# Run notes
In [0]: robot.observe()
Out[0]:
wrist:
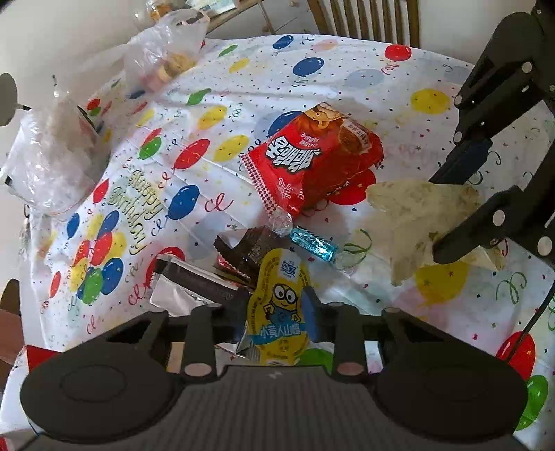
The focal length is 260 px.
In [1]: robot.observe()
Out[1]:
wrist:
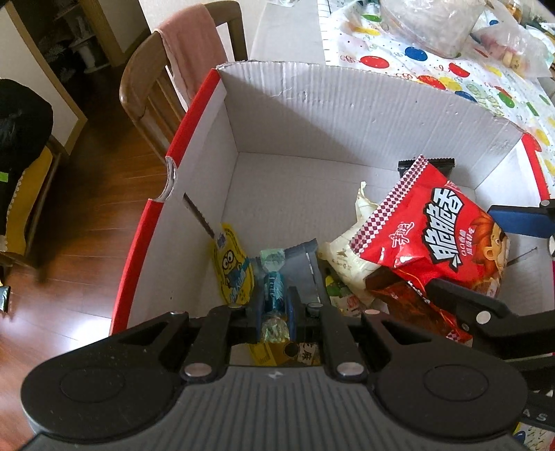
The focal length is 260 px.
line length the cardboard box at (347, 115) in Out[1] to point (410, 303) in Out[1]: 15.3cm
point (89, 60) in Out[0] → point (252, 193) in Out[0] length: 43.5cm
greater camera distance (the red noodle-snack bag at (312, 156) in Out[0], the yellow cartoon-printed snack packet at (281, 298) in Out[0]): The red noodle-snack bag
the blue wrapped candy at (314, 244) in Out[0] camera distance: 17.3cm
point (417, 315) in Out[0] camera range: 14.0cm
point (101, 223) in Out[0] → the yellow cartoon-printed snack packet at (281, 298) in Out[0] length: 30.7cm
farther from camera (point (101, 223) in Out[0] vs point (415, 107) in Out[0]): Point (101, 223) in Out[0]
